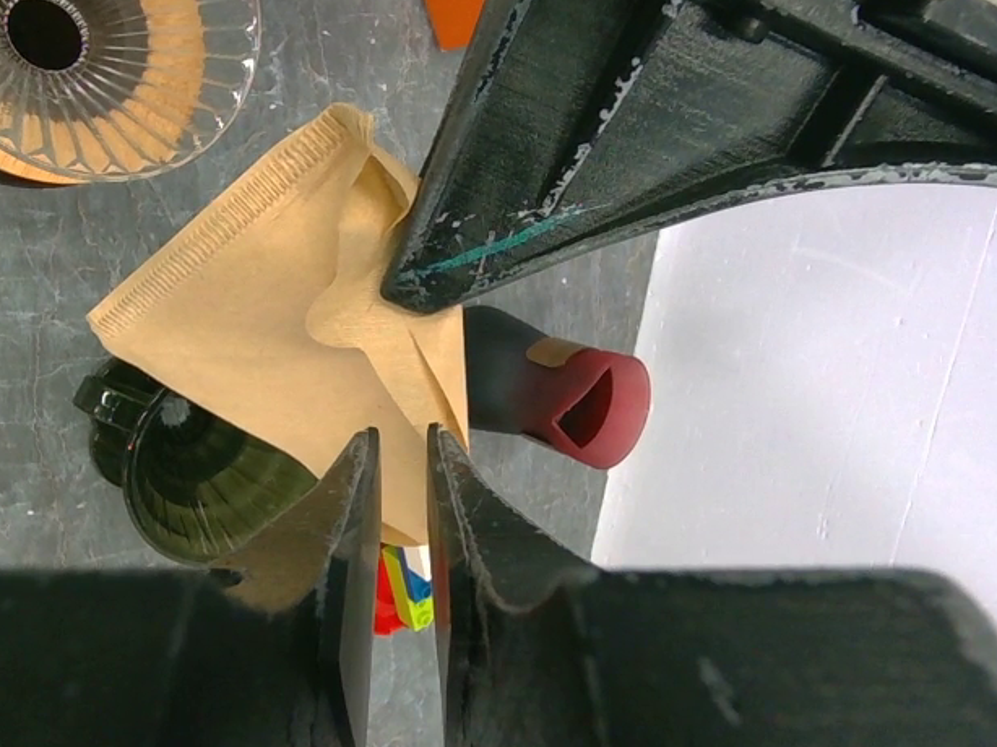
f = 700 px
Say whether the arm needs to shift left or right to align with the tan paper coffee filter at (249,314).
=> Left
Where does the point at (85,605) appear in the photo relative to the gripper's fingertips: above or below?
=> Below
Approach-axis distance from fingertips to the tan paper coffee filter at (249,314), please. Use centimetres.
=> 3.4 centimetres
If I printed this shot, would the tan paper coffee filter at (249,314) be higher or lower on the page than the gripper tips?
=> Higher
